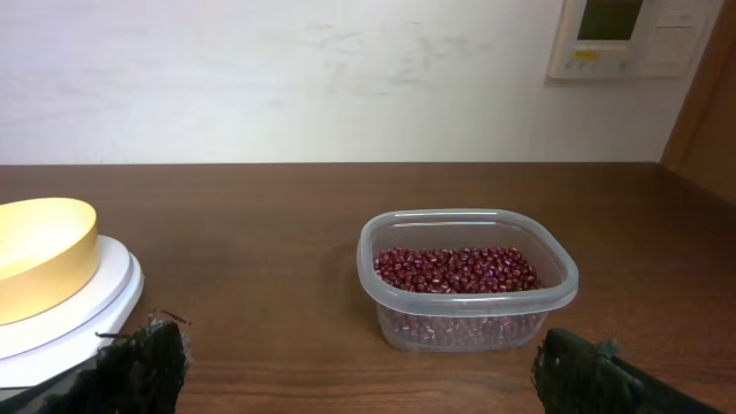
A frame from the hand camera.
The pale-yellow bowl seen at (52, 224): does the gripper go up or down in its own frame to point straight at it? Down.
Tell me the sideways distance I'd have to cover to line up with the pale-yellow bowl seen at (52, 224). Left by 27.9 centimetres.
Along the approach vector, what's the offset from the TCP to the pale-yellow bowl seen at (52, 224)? Approx. 21.8 centimetres.
